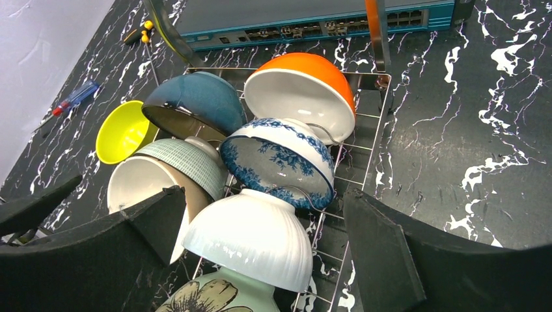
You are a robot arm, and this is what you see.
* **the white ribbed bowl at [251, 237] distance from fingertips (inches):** 3.0
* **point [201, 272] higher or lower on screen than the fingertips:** lower
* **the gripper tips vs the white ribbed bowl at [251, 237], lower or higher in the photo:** higher
